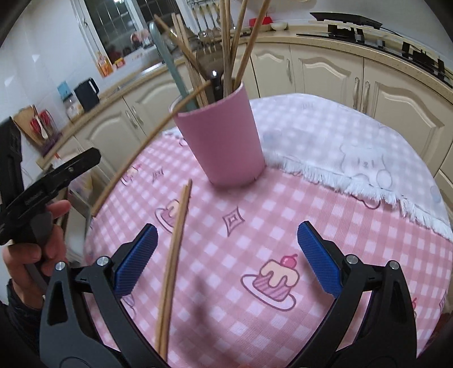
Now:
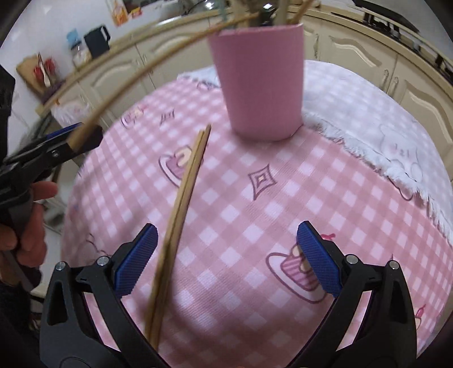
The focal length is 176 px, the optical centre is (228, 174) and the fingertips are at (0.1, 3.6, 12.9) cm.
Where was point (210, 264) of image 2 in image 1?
[199, 287]
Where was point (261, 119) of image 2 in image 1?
[226, 172]
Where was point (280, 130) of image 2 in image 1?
[245, 176]
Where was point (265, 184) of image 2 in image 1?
[236, 223]
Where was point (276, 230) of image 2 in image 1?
[246, 257]
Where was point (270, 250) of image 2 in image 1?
[243, 273]
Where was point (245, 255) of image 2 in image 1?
[225, 278]
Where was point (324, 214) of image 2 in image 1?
[285, 239]
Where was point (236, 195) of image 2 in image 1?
[214, 234]
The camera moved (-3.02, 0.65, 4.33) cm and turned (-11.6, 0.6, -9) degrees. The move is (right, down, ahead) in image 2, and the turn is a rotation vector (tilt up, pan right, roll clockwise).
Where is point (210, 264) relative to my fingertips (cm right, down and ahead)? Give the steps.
Match in image 1: (199, 287)
Lens distortion: too large to triangulate
Depth by eye ≈ 11.7 cm
Right of the camera ≈ -1.3 cm
Down from the camera ≈ 6.7 cm
Offset = (right, down, depth) - fingertips = (-1.3, 6.7, 11.7) - (0.1, 3.6, 12.9) = (-1.4, 3.1, -1.2) cm
Is that point where the fingertips would close? no
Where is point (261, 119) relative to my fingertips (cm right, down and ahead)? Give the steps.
Match in image 1: (226, 172)
Lens distortion: small
Without the rotation = (226, 172) rotated by (11.6, -0.6, 9) degrees = (227, 135)
Shift in x = 227 - 261 = -34 px
Pixels from centre = 227 - 228 = -1 px
Depth = (focal length * move right - pixels from centre * move ahead) / shift = (176 * (-3.02) - (-1) * 4.33) / (-34) = (-531.52 - (-4.33)) / (-34) = -527.19 / (-34) = 15.5 cm
Right of the camera ≈ 3.1 cm
Down from the camera ≈ -5.0 cm
Offset = (right, down, depth) - fingertips = (3.1, -5.0, 15.5) - (0.1, 3.6, 12.9) = (3.0, -8.6, 2.6) cm
Is that point where the fingertips would close? no
